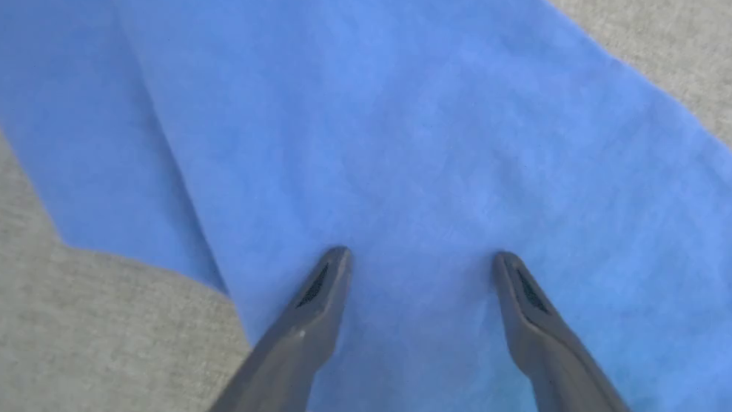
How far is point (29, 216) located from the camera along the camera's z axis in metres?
0.099

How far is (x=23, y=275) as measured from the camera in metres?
0.098

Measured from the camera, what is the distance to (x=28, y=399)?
0.315 ft

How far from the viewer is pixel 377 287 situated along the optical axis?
0.098 meters

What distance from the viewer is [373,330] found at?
9.7cm

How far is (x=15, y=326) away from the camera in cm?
9.7

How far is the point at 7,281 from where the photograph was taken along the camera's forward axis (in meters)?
0.097

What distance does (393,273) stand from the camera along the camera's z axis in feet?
0.321
